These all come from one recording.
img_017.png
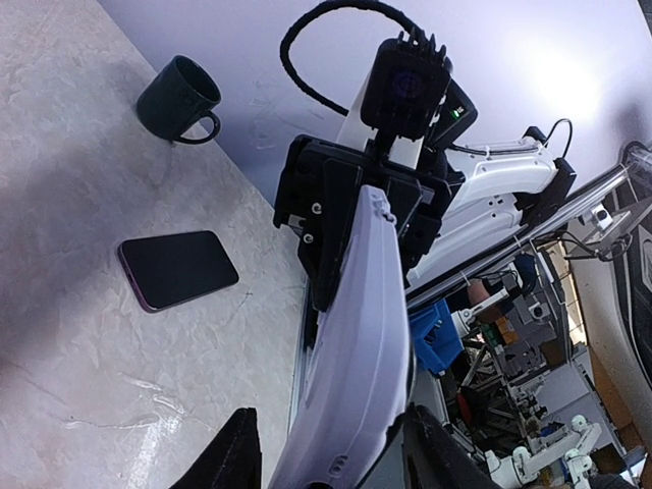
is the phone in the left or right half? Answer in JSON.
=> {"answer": "left"}
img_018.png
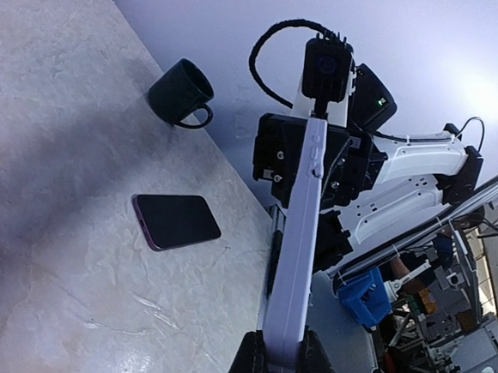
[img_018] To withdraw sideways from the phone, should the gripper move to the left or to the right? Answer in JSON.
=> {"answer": "right"}
